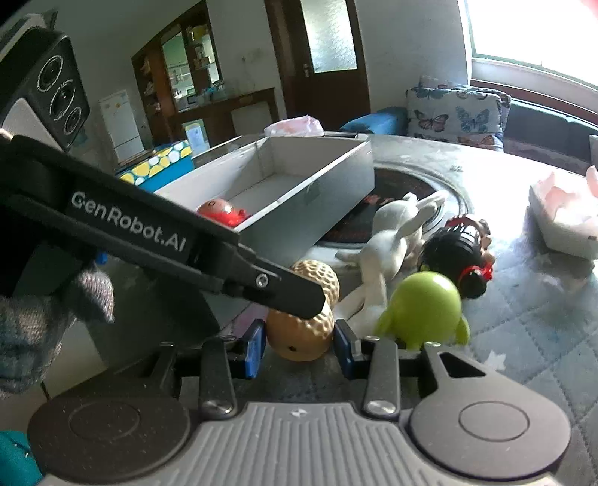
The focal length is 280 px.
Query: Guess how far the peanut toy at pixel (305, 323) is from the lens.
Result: Approx. 128 mm
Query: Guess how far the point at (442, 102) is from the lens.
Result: Approx. 1331 mm
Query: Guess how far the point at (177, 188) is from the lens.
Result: Approx. 346 mm
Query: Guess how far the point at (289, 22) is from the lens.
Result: Approx. 2054 mm
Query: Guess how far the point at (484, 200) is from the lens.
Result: Approx. 321 mm
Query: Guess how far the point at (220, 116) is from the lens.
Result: Approx. 2844 mm
